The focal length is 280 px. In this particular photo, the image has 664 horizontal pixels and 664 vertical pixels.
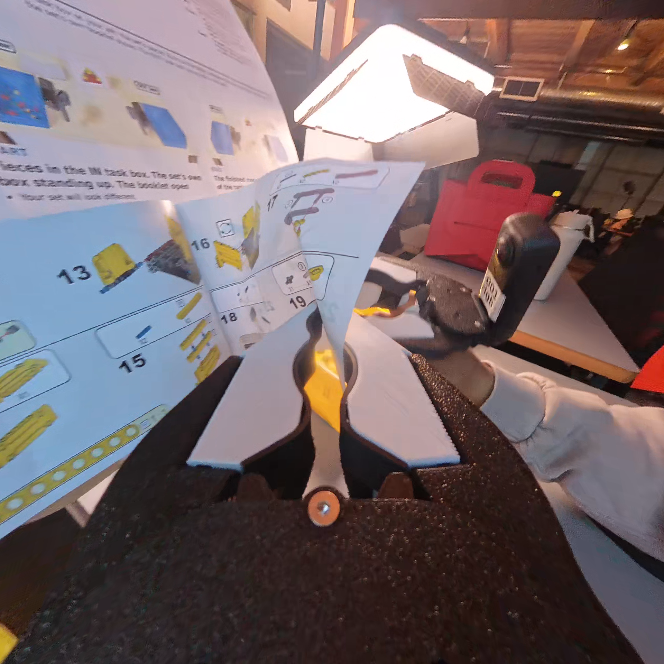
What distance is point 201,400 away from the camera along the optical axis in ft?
0.260

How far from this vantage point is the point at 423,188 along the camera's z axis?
1617 mm

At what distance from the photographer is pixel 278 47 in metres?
3.546

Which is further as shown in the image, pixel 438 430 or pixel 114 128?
pixel 114 128

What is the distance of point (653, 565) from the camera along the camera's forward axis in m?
0.308

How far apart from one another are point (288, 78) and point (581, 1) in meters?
3.010

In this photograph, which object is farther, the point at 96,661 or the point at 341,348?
the point at 341,348

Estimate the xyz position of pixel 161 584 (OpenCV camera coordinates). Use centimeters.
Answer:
(-2.6, 3.9, 4.3)

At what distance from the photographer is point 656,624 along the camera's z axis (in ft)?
0.895

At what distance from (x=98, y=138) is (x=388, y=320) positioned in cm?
21.9

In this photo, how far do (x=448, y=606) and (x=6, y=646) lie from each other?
232mm

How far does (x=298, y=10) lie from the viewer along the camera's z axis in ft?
11.744

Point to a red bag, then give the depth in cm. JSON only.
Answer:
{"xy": [485, 215], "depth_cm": 90.7}

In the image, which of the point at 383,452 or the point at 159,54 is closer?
the point at 383,452

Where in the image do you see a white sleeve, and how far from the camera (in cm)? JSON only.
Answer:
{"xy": [574, 449], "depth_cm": 28.7}

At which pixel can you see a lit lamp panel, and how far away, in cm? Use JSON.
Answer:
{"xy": [388, 79], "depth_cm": 36.4}

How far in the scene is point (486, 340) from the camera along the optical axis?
10.03 inches

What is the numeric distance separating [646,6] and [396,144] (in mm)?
3753

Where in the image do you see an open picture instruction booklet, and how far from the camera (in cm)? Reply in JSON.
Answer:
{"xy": [108, 323], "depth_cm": 15.9}

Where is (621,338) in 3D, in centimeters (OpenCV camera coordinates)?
(97.8, 2.2, 94.1)

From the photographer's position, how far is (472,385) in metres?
0.280
